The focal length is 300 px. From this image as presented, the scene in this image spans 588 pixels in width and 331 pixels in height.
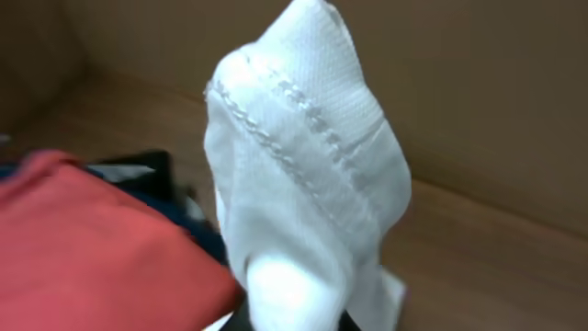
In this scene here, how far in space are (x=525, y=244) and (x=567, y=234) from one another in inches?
2.90

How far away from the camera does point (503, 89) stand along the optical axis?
0.999 feet

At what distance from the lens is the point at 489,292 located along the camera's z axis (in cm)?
36.9

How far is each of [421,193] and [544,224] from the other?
184 millimetres

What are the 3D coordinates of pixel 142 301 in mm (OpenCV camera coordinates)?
(-109, 97, 213)

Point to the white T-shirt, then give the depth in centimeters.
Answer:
(303, 184), 7.2 centimeters

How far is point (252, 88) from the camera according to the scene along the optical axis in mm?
69

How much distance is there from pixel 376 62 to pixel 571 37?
0.165 meters

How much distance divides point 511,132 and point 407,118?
0.116 meters

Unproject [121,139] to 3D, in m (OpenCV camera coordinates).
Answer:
(-0.258, -0.041, 0.442)

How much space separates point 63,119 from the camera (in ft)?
1.486

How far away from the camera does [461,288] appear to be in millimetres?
369

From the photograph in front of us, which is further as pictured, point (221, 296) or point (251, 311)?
point (221, 296)

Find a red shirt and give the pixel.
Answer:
(92, 248)

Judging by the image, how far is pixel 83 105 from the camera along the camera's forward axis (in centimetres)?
47.2

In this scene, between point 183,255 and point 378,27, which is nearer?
point 183,255

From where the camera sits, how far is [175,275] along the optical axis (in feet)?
0.744

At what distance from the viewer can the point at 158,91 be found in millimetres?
501

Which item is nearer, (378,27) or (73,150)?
(378,27)
